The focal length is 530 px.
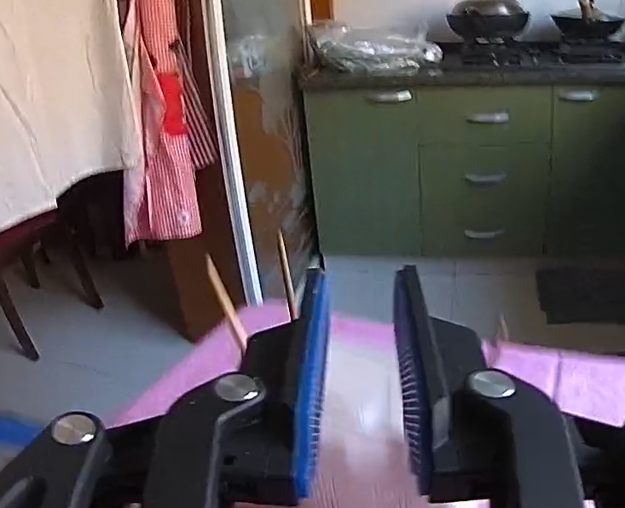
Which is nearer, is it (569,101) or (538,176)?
(569,101)

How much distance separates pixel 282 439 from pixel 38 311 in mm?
2266

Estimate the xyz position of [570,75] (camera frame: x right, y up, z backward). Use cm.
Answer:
(84.6, 56.4, -150.3)

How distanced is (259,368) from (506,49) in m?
2.039

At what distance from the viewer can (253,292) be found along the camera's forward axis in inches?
60.87

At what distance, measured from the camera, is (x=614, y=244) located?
1.752 metres

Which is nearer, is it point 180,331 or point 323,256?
point 180,331

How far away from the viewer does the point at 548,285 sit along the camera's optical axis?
1798 mm

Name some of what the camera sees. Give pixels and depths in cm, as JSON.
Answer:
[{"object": "holder", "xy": [376, 502], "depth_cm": 30.7}, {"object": "stove", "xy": [517, 54], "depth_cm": 172.4}]

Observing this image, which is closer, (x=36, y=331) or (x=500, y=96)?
(x=500, y=96)

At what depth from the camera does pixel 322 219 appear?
6.706 feet

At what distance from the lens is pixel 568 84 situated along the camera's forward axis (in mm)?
1519

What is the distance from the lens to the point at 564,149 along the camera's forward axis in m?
1.628

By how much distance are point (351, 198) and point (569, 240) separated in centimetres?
84.1

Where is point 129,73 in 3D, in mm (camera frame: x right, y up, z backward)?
(-473, 439, -1221)

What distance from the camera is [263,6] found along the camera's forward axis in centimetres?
149.6

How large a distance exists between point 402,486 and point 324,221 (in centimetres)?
178.7

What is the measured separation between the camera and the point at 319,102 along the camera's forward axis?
5.908 feet
